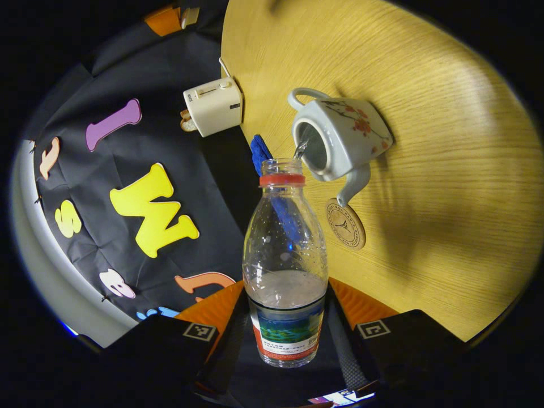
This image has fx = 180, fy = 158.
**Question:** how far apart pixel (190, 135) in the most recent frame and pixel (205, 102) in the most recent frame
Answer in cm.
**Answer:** 23.3 cm

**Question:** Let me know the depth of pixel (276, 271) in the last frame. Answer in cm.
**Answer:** 9.9 cm

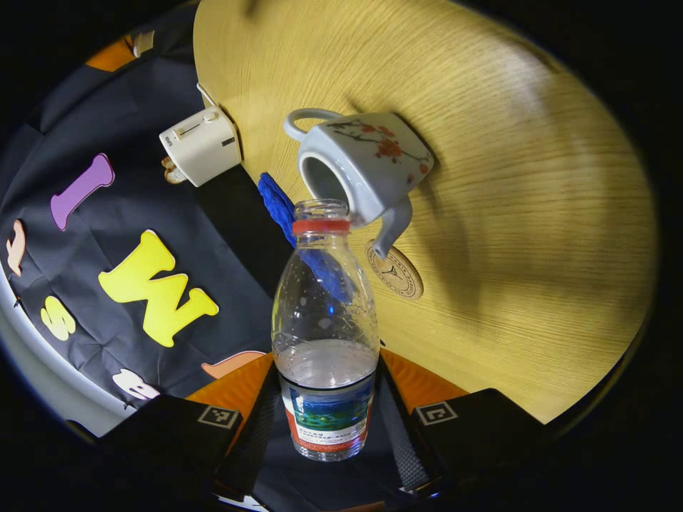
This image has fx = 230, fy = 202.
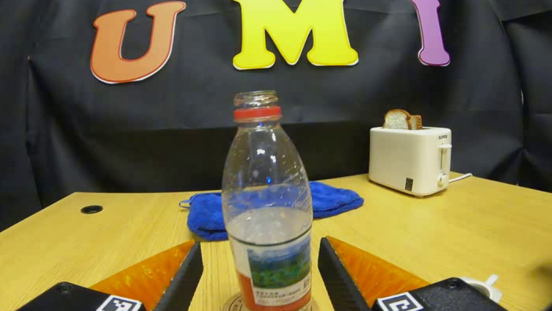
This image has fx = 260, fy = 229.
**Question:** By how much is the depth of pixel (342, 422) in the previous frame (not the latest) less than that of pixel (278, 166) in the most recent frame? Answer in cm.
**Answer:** 5.0 cm

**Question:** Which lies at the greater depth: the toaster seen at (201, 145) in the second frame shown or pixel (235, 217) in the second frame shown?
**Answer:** pixel (235, 217) in the second frame shown

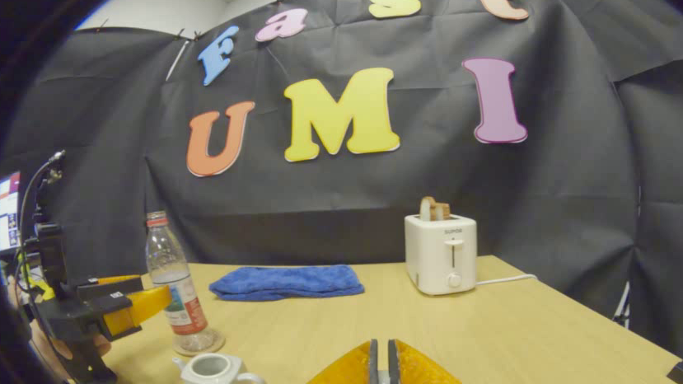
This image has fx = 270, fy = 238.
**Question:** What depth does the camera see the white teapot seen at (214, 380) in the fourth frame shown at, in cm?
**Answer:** 16.7 cm

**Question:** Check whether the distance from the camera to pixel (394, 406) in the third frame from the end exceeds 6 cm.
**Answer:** yes

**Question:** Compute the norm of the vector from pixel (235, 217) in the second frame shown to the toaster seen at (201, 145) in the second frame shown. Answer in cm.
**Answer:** 27.5 cm

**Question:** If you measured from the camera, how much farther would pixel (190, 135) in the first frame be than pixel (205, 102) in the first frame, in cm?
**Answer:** 19.5 cm

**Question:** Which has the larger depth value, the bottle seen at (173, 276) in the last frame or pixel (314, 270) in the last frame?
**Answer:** pixel (314, 270) in the last frame

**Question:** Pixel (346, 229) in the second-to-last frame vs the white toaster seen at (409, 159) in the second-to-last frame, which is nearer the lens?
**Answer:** pixel (346, 229) in the second-to-last frame

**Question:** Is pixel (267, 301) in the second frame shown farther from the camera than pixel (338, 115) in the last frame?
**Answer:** no

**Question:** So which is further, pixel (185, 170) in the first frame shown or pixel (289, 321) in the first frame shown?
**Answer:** pixel (185, 170) in the first frame shown

